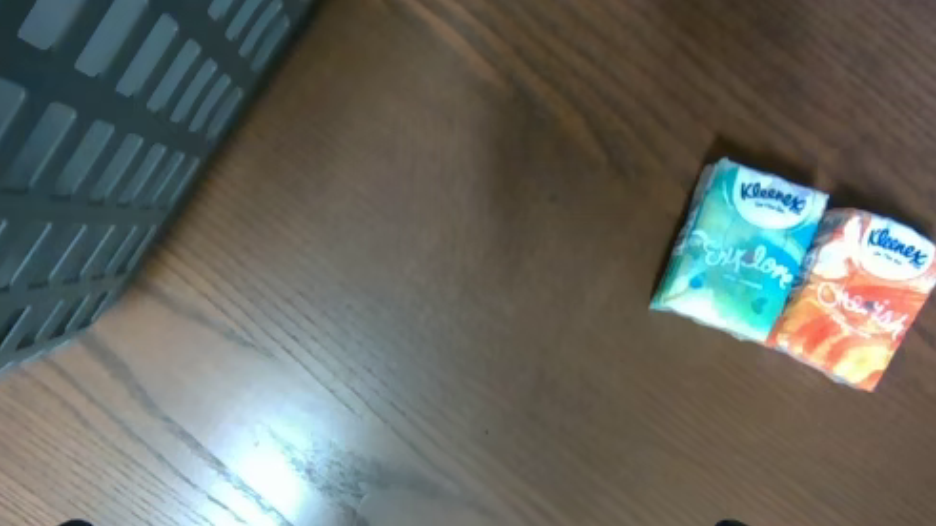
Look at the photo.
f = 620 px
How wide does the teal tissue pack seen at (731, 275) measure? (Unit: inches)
2.1 inches

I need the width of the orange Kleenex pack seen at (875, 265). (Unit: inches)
2.1 inches

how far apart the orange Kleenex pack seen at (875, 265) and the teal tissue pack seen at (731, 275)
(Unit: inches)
2.5 inches

